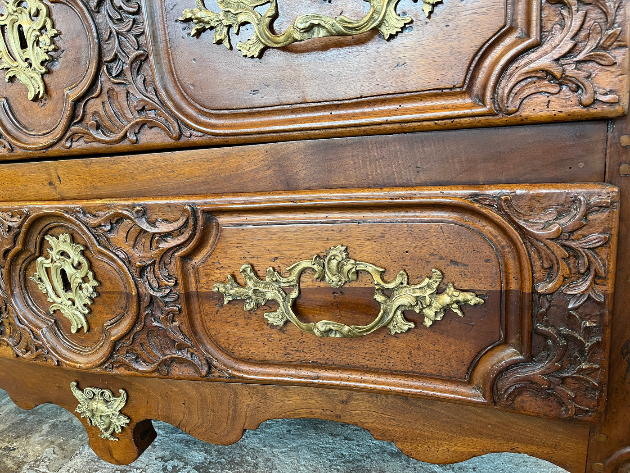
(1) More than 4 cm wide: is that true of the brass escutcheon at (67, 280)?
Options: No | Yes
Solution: Yes
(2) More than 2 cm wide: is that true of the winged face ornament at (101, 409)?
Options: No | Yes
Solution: Yes
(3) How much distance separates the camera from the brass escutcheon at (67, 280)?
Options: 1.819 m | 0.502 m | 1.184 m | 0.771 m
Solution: 0.502 m
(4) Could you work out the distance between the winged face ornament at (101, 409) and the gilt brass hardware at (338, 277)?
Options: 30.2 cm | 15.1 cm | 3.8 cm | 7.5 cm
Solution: 30.2 cm
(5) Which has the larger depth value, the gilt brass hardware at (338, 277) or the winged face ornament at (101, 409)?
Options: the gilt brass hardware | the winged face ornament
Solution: the winged face ornament
